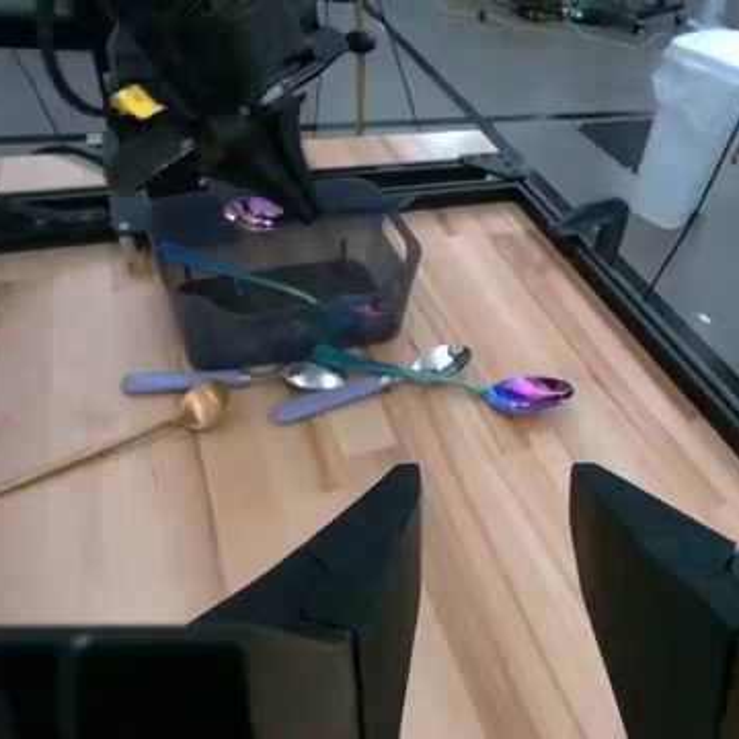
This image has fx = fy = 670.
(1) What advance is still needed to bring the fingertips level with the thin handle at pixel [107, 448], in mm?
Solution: Around 313 mm forward.
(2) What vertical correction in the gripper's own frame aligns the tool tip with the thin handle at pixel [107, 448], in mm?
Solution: In the tool frame, the vertical correction needed to align with the thin handle at pixel [107, 448] is 153 mm down.
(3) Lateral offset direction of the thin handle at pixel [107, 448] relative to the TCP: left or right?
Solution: I'd say left.
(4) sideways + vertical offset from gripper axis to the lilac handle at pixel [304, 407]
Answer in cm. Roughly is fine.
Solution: The in-plane displacement from the gripper axis to the lilac handle at pixel [304, 407] amounts to 12 cm to the left and 14 cm down.
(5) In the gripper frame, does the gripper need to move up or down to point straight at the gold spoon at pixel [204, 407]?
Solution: In the gripper frame, the vertical direction toward the gold spoon at pixel [204, 407] is down.
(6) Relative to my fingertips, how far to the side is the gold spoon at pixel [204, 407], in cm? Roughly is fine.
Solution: Best guess: 18 cm to the left.
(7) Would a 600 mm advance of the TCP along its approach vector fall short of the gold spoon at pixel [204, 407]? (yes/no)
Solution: no
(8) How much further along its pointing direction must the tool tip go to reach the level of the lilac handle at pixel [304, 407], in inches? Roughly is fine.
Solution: The lilac handle at pixel [304, 407] is 14 in ahead.
